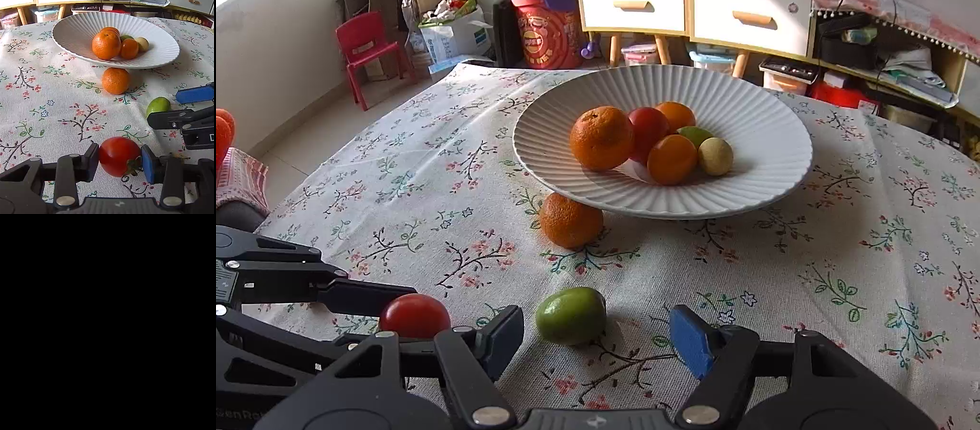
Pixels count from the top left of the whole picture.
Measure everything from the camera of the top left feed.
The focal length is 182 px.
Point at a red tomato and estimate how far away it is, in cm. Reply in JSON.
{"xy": [119, 156], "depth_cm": 13.1}
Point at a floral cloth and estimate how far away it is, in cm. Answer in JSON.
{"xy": [3, 91], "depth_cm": 20.5}
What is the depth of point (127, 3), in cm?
105.3
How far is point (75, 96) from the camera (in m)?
0.22
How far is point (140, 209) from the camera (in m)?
0.06
